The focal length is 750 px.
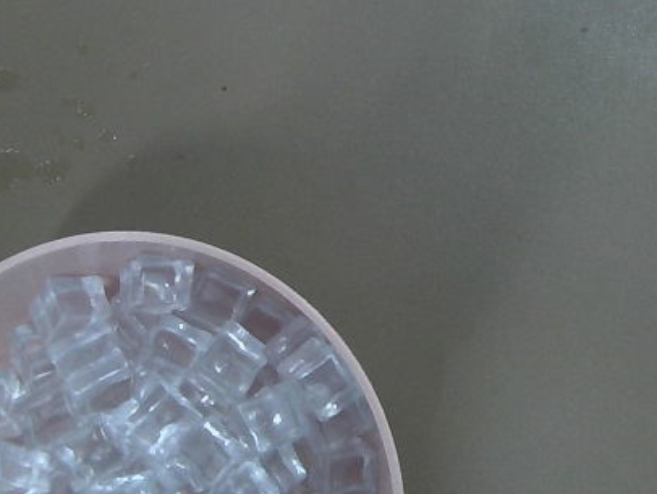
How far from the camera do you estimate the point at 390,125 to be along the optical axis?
355 millimetres

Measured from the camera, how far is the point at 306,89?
362 millimetres

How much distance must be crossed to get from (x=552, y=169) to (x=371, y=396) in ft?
0.495

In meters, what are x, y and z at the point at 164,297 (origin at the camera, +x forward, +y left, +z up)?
(0.310, 0.066, -0.020)

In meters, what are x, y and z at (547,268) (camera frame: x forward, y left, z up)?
(0.342, -0.102, -0.010)

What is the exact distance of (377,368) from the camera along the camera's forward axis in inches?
13.98

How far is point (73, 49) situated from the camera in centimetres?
38.2

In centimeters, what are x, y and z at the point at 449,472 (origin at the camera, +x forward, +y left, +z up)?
(34.8, -5.6, -10.5)

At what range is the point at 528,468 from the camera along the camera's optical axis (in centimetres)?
34.2

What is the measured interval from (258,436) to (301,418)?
2.1cm

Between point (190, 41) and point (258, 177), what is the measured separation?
0.075 meters

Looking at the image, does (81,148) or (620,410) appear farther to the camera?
(81,148)

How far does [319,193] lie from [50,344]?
5.25 inches

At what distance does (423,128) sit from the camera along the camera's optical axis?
1.156 feet

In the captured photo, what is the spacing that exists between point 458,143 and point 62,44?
0.203 m

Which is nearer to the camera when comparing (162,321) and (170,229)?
(162,321)

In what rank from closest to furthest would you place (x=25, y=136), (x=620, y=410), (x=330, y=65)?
(x=620, y=410) < (x=330, y=65) < (x=25, y=136)

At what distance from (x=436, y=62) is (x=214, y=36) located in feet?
0.358

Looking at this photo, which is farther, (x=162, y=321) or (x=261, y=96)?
(x=261, y=96)

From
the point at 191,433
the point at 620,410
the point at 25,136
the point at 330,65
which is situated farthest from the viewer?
the point at 25,136

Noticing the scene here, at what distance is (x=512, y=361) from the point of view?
34.4cm

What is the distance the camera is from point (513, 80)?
0.345 m

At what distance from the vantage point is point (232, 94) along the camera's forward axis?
1.208ft
